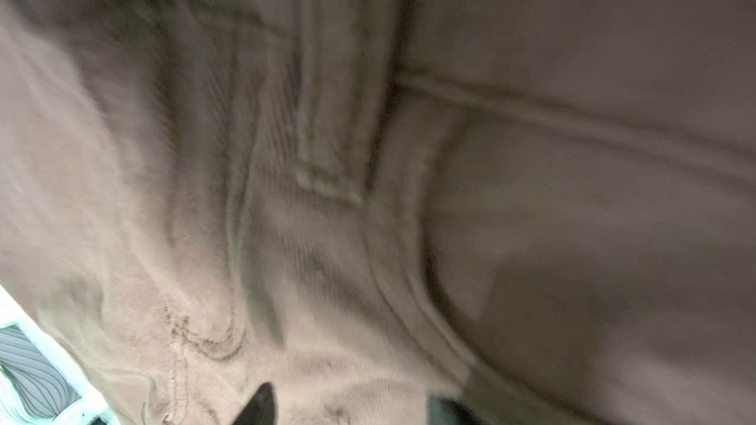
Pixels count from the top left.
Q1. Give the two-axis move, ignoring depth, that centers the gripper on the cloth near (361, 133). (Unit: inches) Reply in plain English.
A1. Aiming the tool tip at the cloth without moving forward requires 0.1 inches to the right and 3.0 inches up.

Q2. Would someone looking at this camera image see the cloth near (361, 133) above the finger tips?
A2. Yes.

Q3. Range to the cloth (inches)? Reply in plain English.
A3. From the lens, the cloth is about 2.6 inches away.

